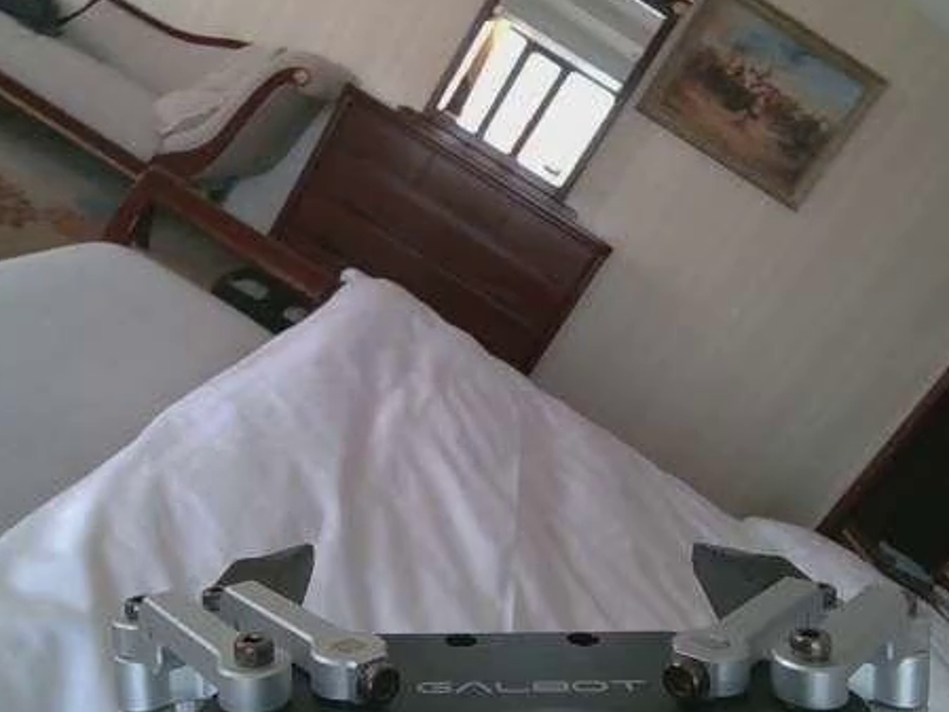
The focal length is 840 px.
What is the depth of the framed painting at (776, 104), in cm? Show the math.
Physical size ≈ 80.1 cm
Opposite edges: (678, 40), (839, 145)
Size in pixels = √((839 - 678)² + (145 - 40)²) = 192 px
Depth = focal length · physical size / size in pixels = 840 · 80.1 / 192 = 350.4 cm
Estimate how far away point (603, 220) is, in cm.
359.6
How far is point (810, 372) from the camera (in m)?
3.684
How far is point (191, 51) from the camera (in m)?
3.440
